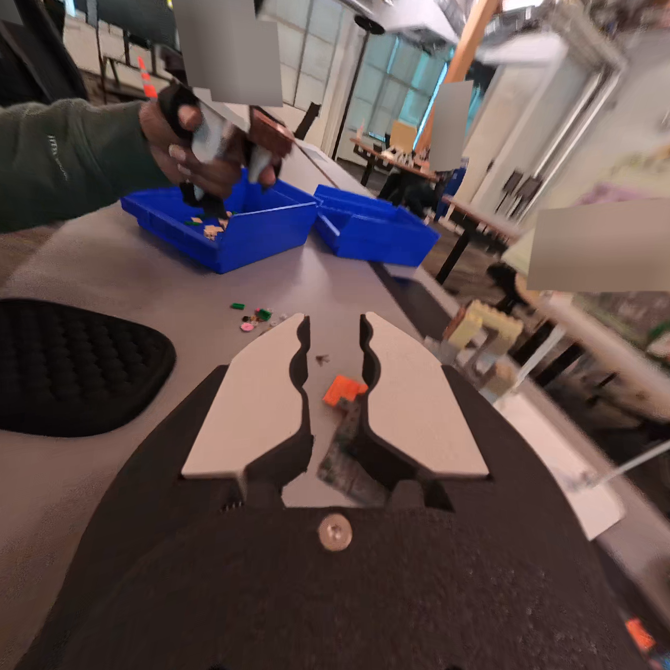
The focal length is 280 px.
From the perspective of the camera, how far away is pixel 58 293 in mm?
318

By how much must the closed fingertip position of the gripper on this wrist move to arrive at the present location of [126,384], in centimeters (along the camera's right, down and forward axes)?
(-18.1, 5.2, 10.0)

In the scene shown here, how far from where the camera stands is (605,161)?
143.33 inches

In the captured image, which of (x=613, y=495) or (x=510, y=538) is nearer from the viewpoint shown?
(x=510, y=538)

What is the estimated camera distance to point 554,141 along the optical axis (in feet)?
13.520

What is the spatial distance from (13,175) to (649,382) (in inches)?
24.61

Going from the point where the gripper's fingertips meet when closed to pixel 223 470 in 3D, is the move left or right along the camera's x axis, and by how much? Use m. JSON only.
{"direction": "left", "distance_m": 0.025}

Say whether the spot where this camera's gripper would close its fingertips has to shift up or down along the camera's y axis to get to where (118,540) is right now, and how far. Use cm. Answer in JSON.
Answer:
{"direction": "down", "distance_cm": 4.6}

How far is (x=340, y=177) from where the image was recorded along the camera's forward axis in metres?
1.179

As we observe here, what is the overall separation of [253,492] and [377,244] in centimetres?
67.9

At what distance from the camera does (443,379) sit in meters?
0.088

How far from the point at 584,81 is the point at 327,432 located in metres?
6.075

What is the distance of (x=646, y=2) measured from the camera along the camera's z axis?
2890 millimetres

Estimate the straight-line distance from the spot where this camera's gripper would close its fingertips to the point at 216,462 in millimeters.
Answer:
92

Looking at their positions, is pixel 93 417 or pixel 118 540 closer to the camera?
pixel 118 540

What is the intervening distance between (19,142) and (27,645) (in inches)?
15.01

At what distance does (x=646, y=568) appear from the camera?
0.302 metres

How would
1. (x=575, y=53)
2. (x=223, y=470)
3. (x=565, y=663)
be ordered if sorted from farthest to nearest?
1. (x=575, y=53)
2. (x=223, y=470)
3. (x=565, y=663)

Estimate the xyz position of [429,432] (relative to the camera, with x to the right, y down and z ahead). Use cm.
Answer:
(2.4, 2.5, 7.2)

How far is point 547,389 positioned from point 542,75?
4.794 m

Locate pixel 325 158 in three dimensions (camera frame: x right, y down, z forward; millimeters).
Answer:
(-49, -897, 1427)

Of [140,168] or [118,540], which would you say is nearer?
[118,540]

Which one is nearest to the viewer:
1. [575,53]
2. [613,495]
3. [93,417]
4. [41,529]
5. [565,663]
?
[565,663]

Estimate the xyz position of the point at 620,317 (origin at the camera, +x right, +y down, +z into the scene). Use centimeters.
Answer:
(29.0, -1.8, 28.5)

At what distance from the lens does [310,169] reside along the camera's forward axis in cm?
113.3

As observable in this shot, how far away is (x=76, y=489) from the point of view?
7.69 inches

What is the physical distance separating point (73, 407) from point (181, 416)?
216 millimetres
